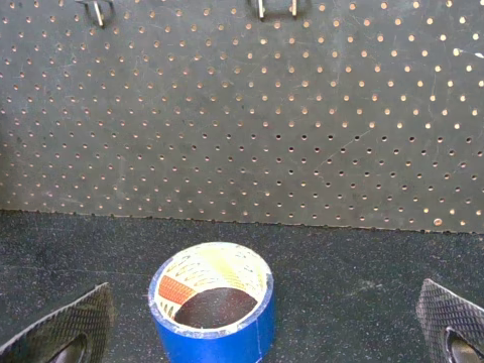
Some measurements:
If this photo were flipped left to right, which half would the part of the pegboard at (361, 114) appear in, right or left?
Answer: left
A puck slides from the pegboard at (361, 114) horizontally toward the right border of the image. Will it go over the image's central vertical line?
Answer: no
